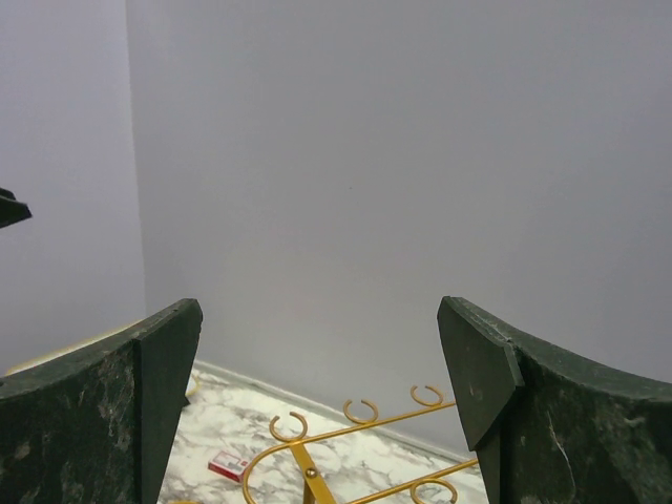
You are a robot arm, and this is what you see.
Input: For the gold rack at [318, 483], what's the left/right correction for the gripper?
Output: left by 0.008 metres
